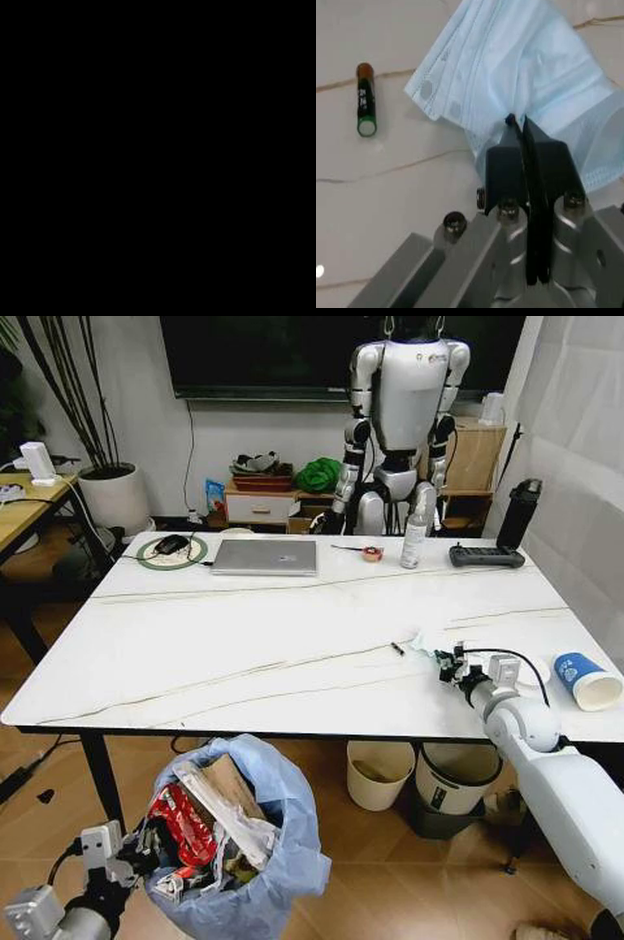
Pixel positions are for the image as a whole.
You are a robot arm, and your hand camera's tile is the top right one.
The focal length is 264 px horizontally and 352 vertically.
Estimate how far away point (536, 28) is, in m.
0.14
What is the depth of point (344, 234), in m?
0.11
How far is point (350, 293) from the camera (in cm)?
9.5
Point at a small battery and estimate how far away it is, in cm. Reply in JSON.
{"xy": [365, 99], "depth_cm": 14.1}
